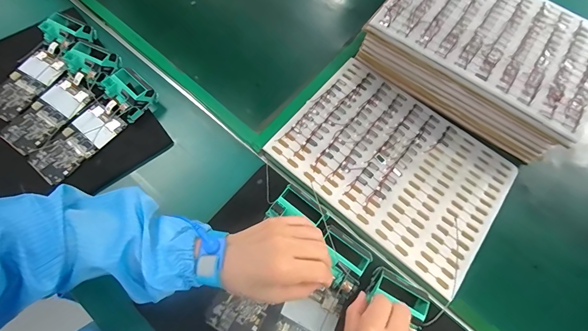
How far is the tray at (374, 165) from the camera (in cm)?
50.0
